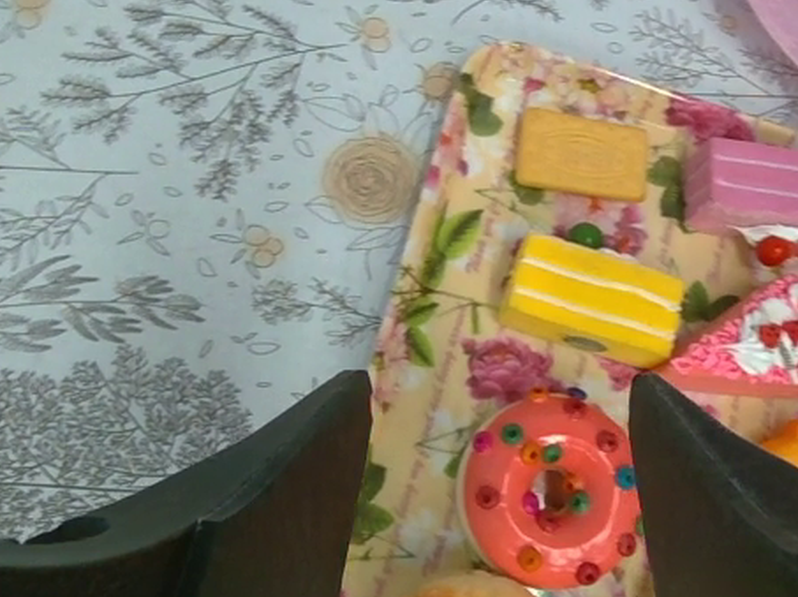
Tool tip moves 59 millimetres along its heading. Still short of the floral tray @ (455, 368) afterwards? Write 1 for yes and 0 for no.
1
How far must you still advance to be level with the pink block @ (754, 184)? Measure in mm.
152 millimetres
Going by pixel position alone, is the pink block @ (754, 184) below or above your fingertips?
Above
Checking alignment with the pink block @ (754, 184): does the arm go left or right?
Right
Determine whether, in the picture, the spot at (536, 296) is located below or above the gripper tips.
Above
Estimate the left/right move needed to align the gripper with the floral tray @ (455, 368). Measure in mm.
Left by 20 millimetres
